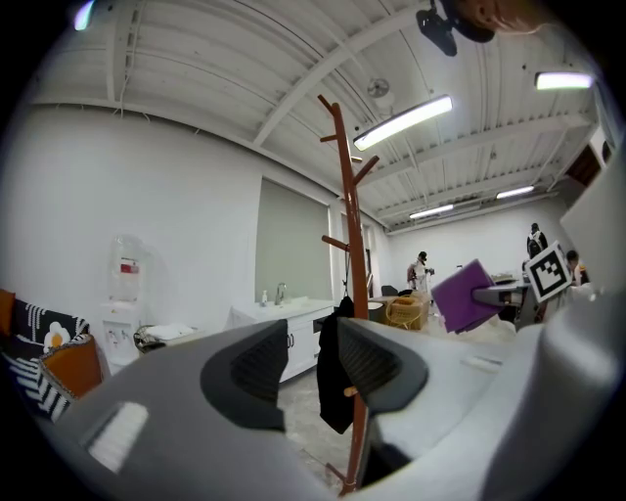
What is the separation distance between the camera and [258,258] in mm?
1605

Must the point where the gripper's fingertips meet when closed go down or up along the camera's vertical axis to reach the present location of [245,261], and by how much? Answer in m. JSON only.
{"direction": "down", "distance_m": 0.080}

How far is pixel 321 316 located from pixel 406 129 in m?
2.51

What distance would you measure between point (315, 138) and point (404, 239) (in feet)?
12.99

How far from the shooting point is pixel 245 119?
4.207 ft

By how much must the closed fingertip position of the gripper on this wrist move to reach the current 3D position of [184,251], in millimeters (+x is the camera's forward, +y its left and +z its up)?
(937, 1160, 28)

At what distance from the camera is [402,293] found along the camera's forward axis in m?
2.83

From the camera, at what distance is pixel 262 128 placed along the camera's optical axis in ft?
4.28

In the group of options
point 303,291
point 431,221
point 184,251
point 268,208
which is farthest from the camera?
point 431,221

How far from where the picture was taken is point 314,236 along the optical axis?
7.792ft

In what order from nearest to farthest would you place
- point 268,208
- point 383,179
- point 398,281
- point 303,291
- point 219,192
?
1. point 219,192
2. point 268,208
3. point 303,291
4. point 383,179
5. point 398,281

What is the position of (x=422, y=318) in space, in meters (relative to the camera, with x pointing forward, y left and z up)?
(2.076, -1.839, -1.199)

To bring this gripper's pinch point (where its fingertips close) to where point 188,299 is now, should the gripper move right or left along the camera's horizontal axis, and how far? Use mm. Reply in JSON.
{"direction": "left", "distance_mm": 1102}

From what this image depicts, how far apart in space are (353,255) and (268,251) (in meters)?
1.54

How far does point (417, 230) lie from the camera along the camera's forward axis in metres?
3.98

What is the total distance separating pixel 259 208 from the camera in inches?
67.41

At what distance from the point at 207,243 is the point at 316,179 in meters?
1.81

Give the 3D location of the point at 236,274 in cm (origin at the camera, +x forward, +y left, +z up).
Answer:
(136.5, 79.3, -25.6)

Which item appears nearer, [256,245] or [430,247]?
[256,245]

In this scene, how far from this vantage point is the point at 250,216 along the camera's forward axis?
1579 millimetres

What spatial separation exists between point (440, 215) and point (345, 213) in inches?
113.28

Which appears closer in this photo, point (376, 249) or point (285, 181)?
point (285, 181)

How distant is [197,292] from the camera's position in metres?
1.07

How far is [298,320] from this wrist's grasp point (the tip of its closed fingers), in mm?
1276

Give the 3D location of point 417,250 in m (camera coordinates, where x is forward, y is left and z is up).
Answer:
(3.940, -3.078, -0.058)

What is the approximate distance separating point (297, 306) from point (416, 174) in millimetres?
2977

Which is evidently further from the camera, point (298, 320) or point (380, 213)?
point (380, 213)
